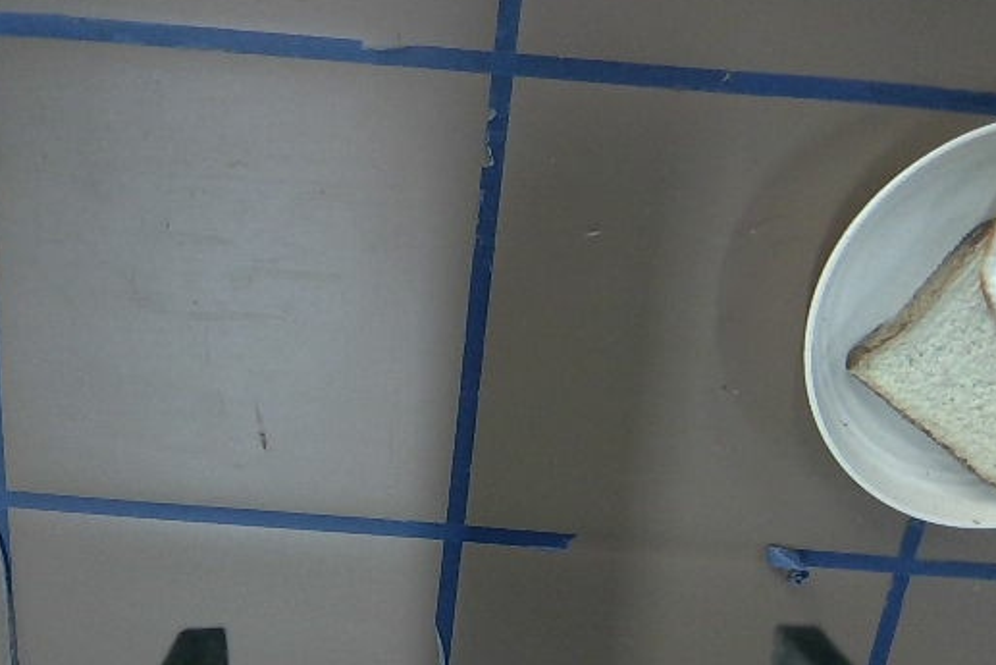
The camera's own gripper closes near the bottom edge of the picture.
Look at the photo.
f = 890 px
Input: Quick check: fingertips to the bread @ (943,363), along the approach axis, how far? Report lengths in millimeters.
Output: 265 millimetres
Input: what's the side-to-side gap from the fingers to the bread @ (943,363)
Report lengths in millimeters.
Output: right by 230 millimetres
